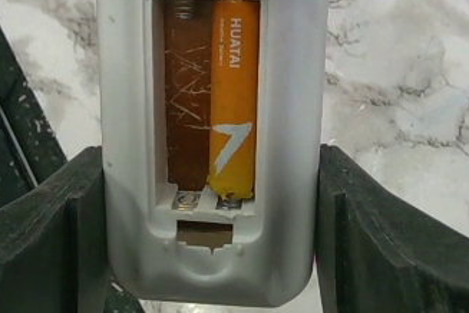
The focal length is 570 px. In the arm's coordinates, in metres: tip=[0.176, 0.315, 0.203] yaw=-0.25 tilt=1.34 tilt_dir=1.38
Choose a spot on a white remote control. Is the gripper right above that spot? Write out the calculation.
White remote control: pixel (212, 241)
Going straight down, the gripper lands at: (214, 160)
Offset right in the image ≈ 0.004 m
Offset up in the image ≈ -0.025 m
Image right, in the arm's axes = (cos(yaw), sin(yaw)) = (cos(-0.25), sin(-0.25)) = (0.969, -0.247)
Image up, in the arm's axes = (-sin(yaw), cos(yaw)) = (0.247, 0.969)
Move = offset right × image right + offset up × image up = 0.004 × (0.969, -0.247) + (-0.025) × (0.247, 0.969) = (-0.002, -0.025) m
Target = tip + move = (0.176, 0.315) + (-0.002, -0.025) = (0.174, 0.290) m
Length of the move = √((-0.002)² + (-0.025)²) = 0.025 m
Lined up (within 0.02 m)? 0.025 ≥ 0.02, so no
